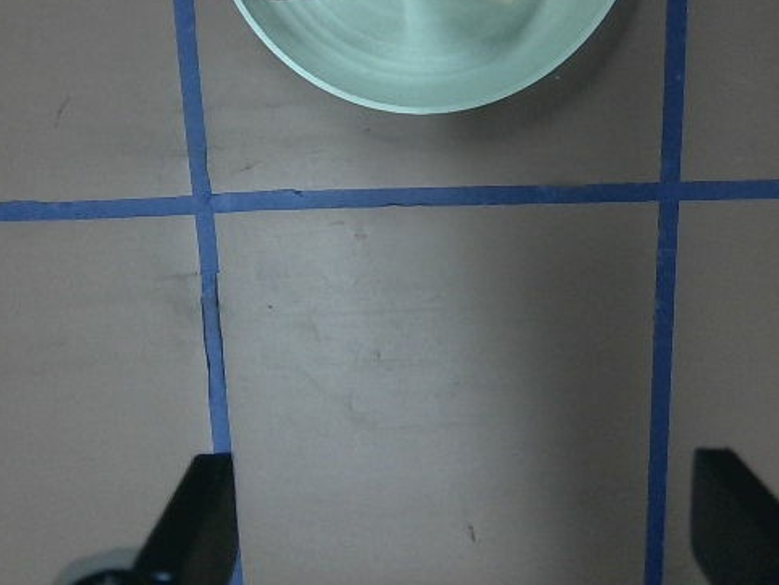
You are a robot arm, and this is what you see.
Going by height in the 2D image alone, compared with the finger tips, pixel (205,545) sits lower.
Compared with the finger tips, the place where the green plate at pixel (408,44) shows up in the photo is higher.
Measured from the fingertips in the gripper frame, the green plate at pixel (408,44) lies 0.009 m left, 0.112 m up and 0.221 m forward.
